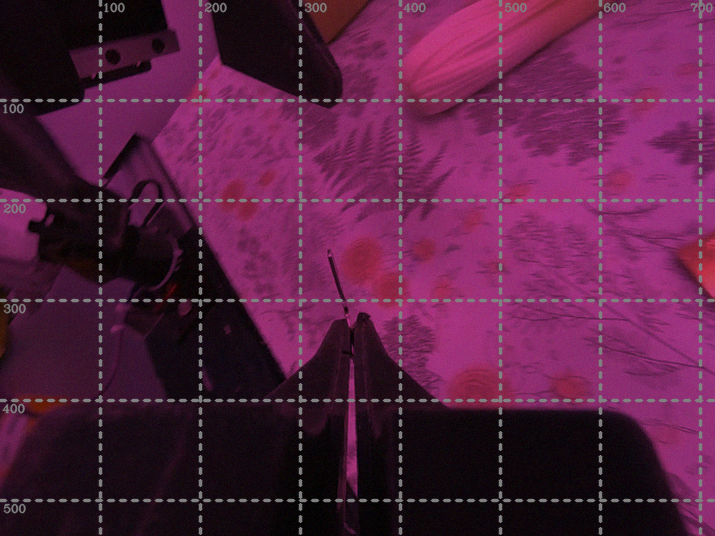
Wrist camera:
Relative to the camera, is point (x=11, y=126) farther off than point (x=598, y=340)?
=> Nope.
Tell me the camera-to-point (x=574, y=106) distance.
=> 30.3 cm.
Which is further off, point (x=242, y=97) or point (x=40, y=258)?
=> Point (x=242, y=97).
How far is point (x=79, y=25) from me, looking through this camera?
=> 16.8 cm.
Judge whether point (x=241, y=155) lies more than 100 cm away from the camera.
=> Nope.
